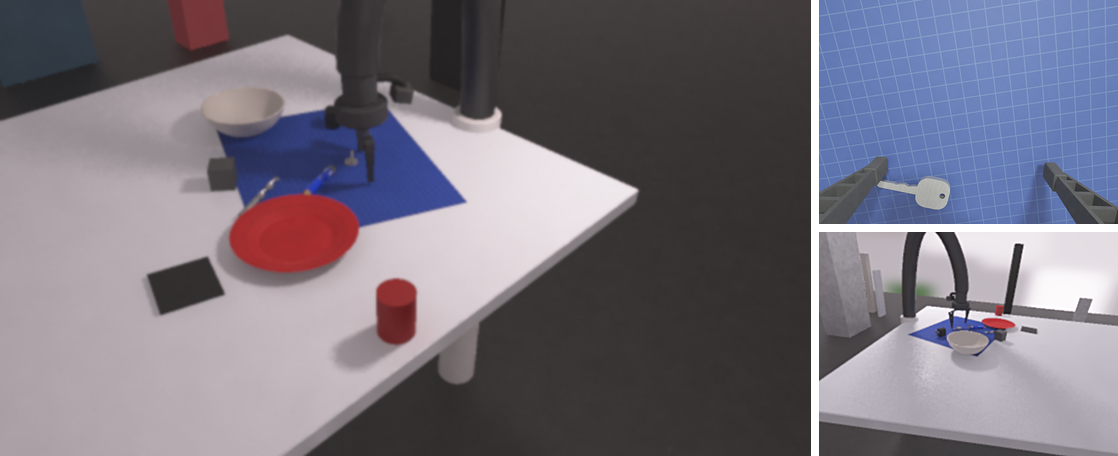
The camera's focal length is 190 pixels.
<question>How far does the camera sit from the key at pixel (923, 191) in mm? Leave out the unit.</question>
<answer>125</answer>
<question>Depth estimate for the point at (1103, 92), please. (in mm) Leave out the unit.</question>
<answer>118</answer>
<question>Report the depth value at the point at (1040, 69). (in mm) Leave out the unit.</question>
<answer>114</answer>
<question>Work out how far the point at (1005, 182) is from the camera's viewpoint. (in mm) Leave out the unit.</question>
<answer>129</answer>
